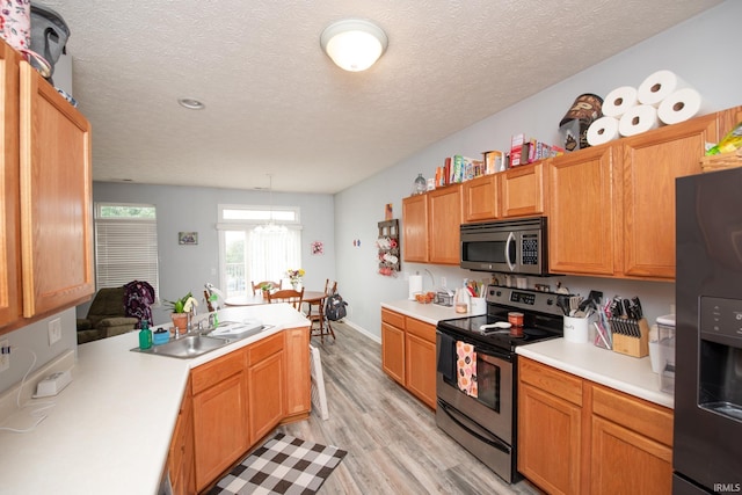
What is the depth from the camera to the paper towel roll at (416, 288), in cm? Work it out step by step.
Opposite edges: (413, 274), (413, 300)
Physical span across the view ≈ 29.8 cm
Apparent span = 300 - 274 = 26 px
Focal length ≈ 320 px
Distance from the camera = focal length * physical span / apparent span = 320 * 29.8 / 26 = 366.8 cm
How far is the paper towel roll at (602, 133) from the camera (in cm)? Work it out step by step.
Opposite edges: (586, 132), (619, 132)
Physical span across the view ≈ 18.3 cm
Apparent span = 619 - 586 = 33 px
Distance from the camera = focal length * physical span / apparent span = 320 * 18.3 / 33 = 177.5 cm
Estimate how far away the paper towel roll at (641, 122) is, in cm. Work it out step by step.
Opposite edges: (618, 120), (658, 120)
Physical span across the view ≈ 20.5 cm
Apparent span = 658 - 618 = 40 px
Distance from the camera = focal length * physical span / apparent span = 320 * 20.5 / 40 = 164.0 cm
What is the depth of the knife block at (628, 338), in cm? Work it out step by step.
Opposite edges: (630, 319), (630, 356)
Physical span across the view ≈ 20.4 cm
Apparent span = 356 - 319 = 37 px
Distance from the camera = focal length * physical span / apparent span = 320 * 20.4 / 37 = 176.4 cm
